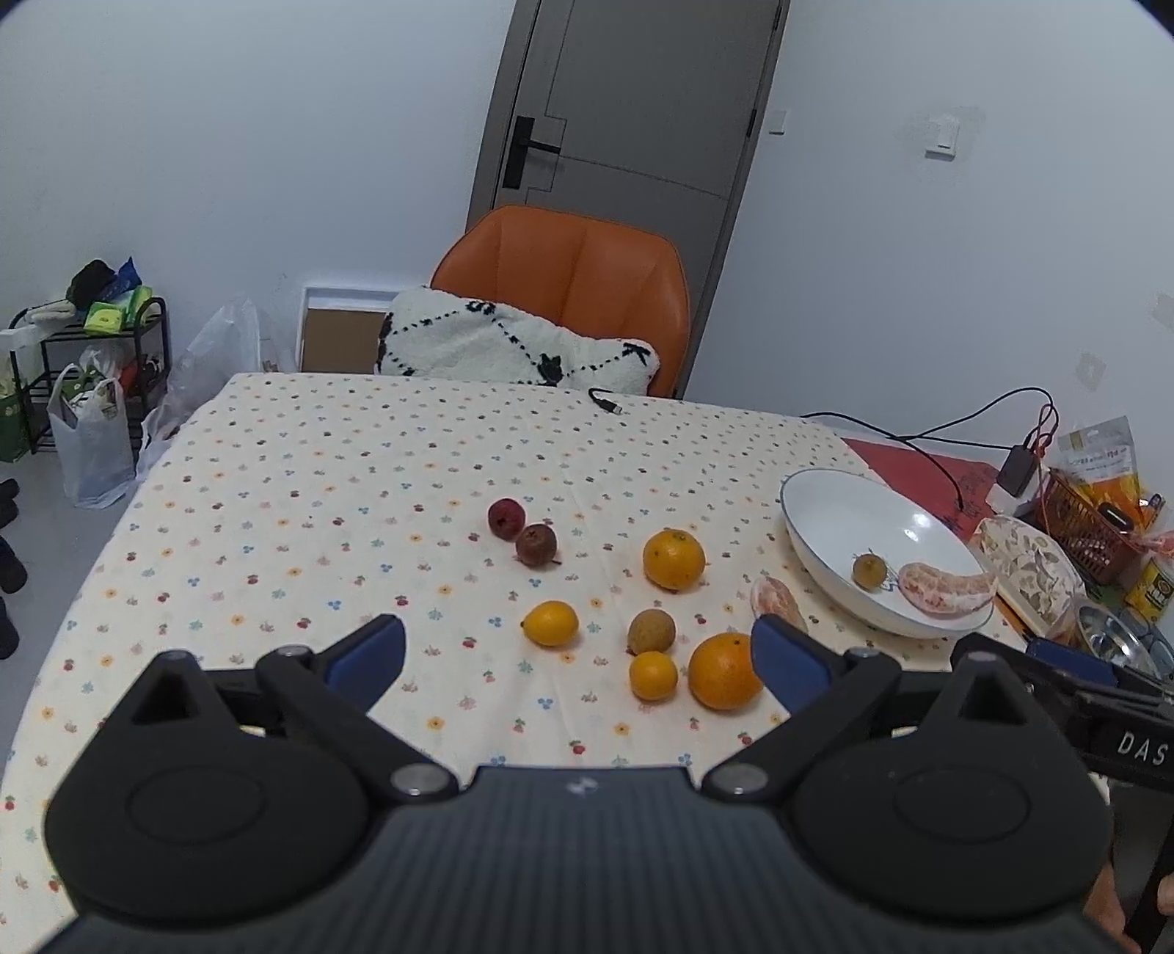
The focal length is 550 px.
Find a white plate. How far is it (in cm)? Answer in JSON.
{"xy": [822, 514], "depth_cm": 44.9}
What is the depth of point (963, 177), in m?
0.83
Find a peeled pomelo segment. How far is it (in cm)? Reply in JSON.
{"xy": [947, 588], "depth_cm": 35.7}
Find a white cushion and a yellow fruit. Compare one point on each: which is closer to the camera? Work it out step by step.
White cushion: pixel (514, 346), depth ≈ 89.6 cm
Yellow fruit: pixel (551, 622), depth ≈ 28.1 cm
Compare the depths: 28.1 < 89.6
Answer: yellow fruit
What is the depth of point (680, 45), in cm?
132.5
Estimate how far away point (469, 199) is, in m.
1.51
